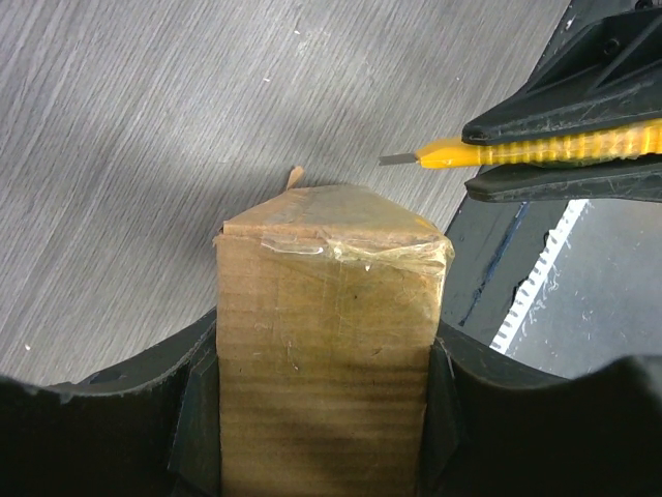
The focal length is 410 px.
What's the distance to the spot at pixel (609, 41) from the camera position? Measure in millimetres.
Approx. 150 millimetres

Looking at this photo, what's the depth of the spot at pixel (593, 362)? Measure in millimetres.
Approx. 436 millimetres

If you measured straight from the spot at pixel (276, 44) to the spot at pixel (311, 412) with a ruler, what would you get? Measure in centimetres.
Approx. 22.0 centimetres

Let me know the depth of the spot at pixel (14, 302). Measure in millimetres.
Approx. 216 millimetres

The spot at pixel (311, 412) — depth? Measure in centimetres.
Approx. 9.5 centimetres

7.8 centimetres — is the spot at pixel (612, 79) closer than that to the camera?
No

